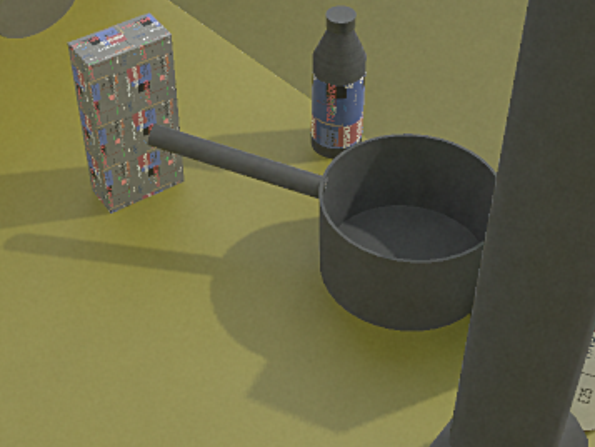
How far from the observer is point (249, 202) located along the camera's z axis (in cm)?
115.6

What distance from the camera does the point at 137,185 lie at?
3.742ft

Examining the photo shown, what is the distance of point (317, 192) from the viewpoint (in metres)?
1.041

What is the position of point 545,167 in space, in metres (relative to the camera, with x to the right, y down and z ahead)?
(0.121, -0.027, 0.555)

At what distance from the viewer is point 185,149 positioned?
104.4cm

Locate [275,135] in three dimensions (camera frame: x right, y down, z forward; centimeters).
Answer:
(-2.4, -9.6, 123.1)

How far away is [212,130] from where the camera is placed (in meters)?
1.236

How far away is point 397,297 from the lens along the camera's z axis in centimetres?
100.5

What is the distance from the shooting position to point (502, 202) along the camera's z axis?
0.598 metres

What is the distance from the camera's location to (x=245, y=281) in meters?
1.079

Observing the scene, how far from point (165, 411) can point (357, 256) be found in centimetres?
21.5
